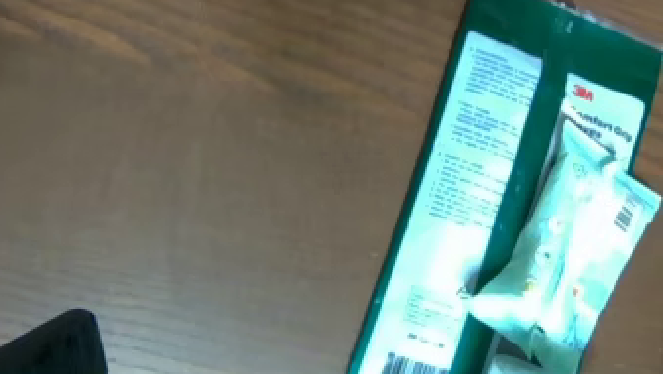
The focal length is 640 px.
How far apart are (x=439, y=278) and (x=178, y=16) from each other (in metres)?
0.215

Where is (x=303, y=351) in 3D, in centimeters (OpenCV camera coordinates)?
(-1.4, 9.2, 37.5)

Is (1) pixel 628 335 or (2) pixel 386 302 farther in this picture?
(1) pixel 628 335

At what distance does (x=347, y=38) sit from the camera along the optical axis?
38.5 cm

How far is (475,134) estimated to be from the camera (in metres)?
0.380

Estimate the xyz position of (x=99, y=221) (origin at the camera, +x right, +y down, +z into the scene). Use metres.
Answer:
(-0.125, 0.018, 0.363)

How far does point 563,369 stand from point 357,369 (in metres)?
0.121

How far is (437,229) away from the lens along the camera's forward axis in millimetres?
376

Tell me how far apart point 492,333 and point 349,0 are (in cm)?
21.6

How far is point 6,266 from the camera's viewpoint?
35.6 cm

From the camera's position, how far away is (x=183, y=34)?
372mm

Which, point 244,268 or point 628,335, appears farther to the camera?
point 628,335

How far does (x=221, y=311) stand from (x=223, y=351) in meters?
0.021

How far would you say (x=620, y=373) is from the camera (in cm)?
40.1

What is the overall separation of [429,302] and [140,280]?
16.1 centimetres

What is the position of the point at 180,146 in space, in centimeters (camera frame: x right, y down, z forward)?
(-8.5, -2.4, 37.0)

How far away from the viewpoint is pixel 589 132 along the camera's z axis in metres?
0.390

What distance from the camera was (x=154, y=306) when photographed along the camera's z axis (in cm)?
36.5

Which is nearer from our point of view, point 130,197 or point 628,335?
point 130,197

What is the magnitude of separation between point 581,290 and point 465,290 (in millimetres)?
68

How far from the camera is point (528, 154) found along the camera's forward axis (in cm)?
38.1
